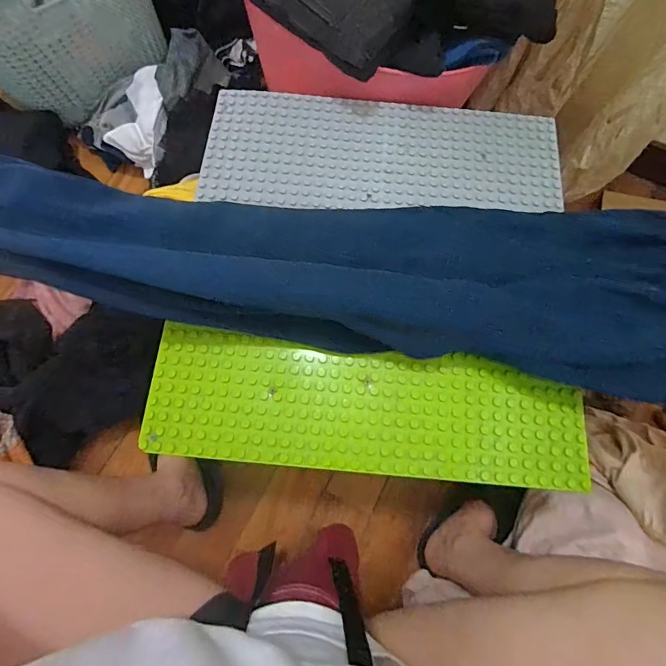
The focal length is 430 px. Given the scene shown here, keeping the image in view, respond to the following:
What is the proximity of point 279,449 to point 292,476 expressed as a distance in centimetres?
31.0

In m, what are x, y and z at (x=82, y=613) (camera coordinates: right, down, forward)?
(-0.268, 0.294, 0.527)

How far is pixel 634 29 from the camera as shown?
626 millimetres

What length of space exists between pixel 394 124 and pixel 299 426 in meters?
0.435

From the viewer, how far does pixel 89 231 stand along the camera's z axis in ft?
1.656

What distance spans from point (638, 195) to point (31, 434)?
126.5 centimetres

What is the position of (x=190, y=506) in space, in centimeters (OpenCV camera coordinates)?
(-21.1, 24.9, 69.9)

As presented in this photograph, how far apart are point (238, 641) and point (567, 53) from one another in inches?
33.68

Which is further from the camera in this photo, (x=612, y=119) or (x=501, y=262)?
(x=612, y=119)

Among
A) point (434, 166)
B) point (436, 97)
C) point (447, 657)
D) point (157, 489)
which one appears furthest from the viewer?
point (436, 97)

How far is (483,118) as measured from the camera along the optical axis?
0.594m

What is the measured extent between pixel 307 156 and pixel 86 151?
1.997 ft

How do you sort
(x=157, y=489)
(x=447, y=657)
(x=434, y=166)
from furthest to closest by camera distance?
1. (x=157, y=489)
2. (x=434, y=166)
3. (x=447, y=657)

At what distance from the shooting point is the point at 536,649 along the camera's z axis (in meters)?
0.456

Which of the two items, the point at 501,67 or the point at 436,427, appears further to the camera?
the point at 501,67

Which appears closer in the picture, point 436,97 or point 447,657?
point 447,657

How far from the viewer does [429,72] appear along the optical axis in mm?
536

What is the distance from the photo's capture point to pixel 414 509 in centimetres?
80.2

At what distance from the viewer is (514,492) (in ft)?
2.462

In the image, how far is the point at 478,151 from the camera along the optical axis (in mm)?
580

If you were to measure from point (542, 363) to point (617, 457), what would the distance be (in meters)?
0.252

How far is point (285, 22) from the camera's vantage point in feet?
1.733

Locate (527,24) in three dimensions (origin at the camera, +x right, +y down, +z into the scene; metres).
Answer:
(0.256, -0.406, 0.498)
